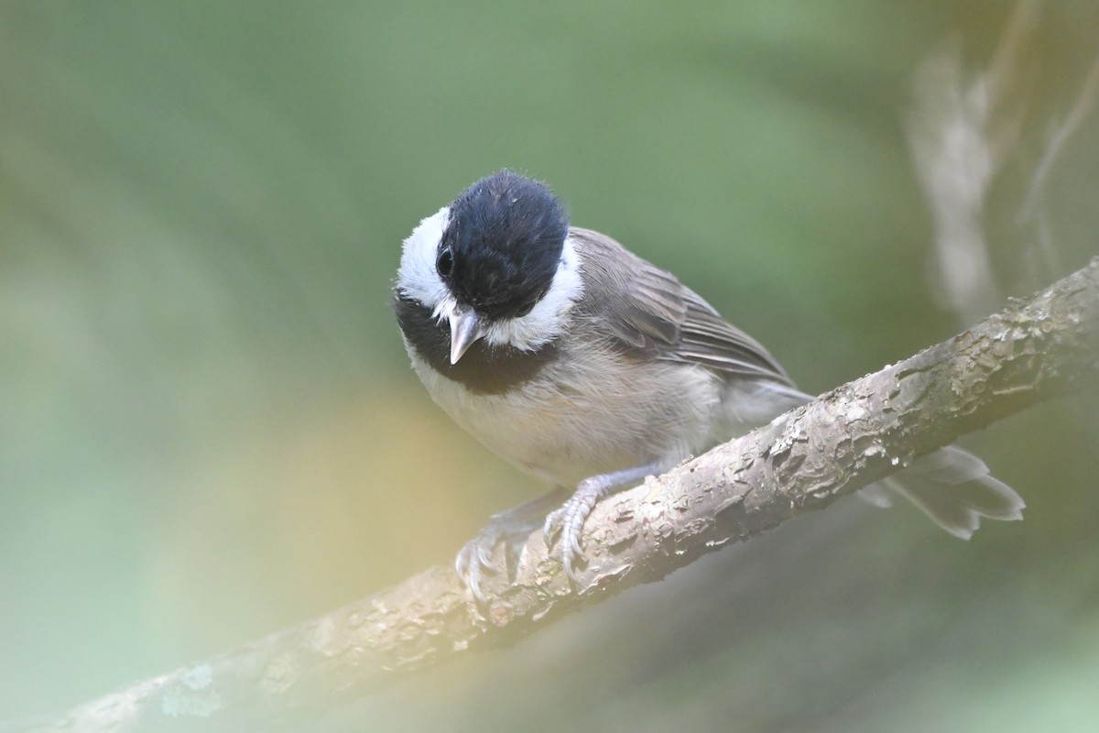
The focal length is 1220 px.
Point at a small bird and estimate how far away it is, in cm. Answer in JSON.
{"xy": [600, 364], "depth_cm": 19.3}
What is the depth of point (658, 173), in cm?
16.5
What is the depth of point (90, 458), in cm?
14.3
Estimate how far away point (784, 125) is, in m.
0.159
